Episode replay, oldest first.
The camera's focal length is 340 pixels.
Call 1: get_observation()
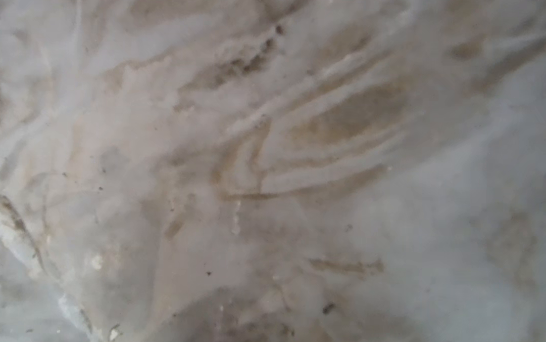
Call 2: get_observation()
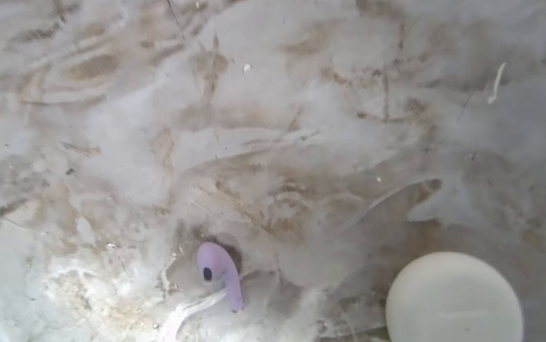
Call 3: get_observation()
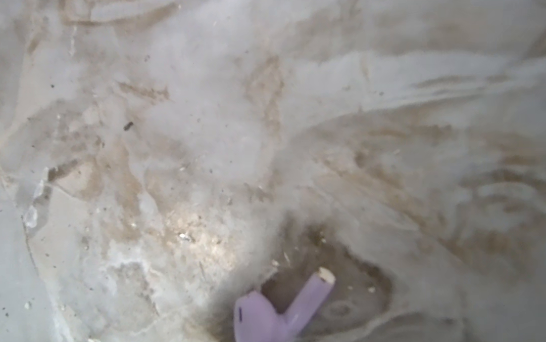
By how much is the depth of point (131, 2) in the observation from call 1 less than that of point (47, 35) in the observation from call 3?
0.022 m.

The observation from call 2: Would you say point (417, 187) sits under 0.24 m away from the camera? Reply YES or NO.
YES.

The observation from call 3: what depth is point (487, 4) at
Approximately 0.085 m.

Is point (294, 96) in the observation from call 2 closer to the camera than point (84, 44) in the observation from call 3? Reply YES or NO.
NO.

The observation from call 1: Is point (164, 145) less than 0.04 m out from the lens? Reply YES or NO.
NO.

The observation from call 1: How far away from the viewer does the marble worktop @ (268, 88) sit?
Approximately 0.088 m.

